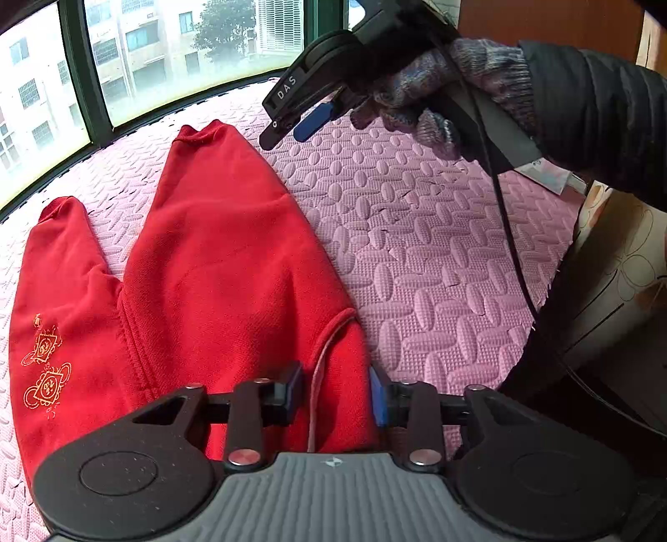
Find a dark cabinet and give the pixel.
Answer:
[562, 26]

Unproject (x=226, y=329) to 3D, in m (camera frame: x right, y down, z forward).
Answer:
(-0.064, 0.021, 0.174)

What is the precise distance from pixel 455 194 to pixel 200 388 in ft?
0.990

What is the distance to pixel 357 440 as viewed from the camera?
0.144m

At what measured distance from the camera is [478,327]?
201 mm

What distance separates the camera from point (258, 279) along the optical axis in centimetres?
20.2

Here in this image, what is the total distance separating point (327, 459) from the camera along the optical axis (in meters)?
0.059

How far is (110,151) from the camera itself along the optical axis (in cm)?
43.5

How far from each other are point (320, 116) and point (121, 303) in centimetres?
21.8

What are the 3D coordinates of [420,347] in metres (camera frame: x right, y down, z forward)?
(0.054, 0.034, 0.193)

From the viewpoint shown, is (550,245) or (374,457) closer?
(374,457)

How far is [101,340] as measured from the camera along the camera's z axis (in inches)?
6.77

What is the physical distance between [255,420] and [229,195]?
24.9cm

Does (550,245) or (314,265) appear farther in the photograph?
(550,245)

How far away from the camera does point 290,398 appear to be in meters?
0.104

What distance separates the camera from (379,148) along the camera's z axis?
365mm

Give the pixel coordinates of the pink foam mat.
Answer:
(417, 234)

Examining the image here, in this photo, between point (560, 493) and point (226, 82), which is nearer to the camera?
point (560, 493)

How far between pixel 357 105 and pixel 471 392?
0.717ft
